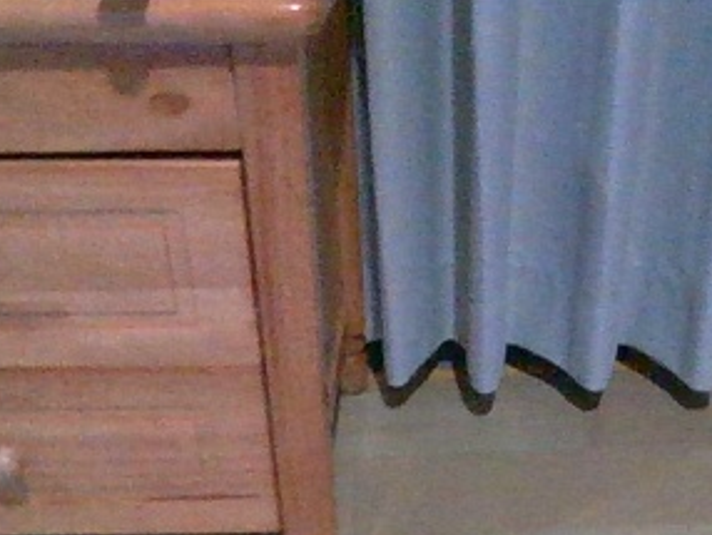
At what distance from the camera does pixel (240, 90) appear? Report lengths in cm. Number only. Answer: 61.9
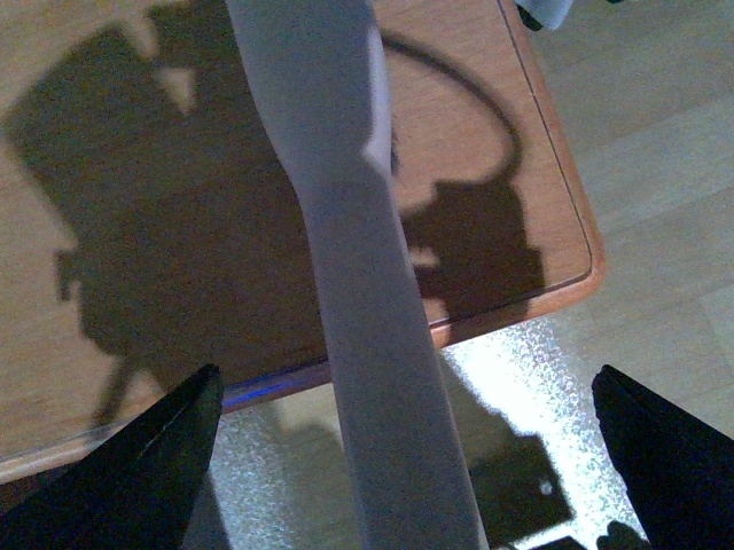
At what distance from the camera does the brush handle at (368, 321) appear? Report lengths in cm. Number only. Answer: 10.2
